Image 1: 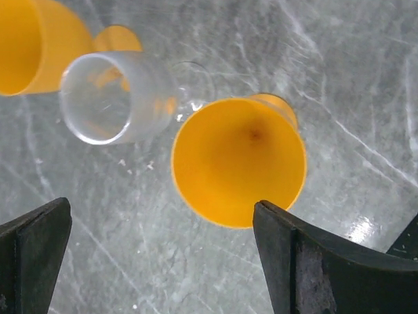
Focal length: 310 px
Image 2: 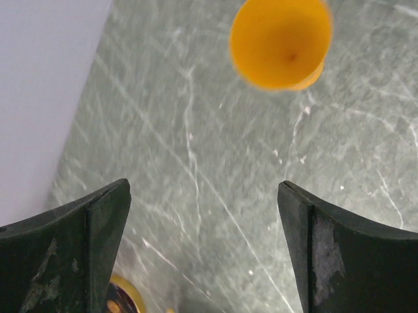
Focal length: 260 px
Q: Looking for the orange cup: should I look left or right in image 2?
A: right
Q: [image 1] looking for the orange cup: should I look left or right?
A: left
